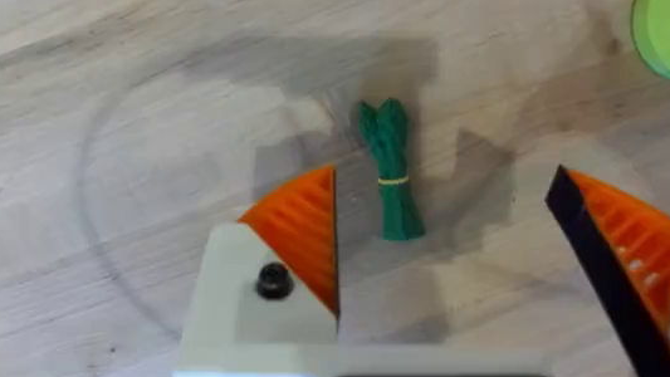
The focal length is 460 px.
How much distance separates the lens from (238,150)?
7.82 inches

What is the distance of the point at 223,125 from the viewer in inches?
7.76

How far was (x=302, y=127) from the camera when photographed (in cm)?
20.1

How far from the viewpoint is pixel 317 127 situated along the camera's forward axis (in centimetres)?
20.1

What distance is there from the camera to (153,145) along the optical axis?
19.5 cm

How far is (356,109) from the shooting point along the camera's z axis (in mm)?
202

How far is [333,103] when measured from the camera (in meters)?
0.201

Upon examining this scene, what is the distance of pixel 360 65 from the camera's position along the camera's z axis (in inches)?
7.91

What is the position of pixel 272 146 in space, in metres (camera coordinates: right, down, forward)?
(-0.027, -0.018, 0.200)

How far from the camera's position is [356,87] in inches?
7.93
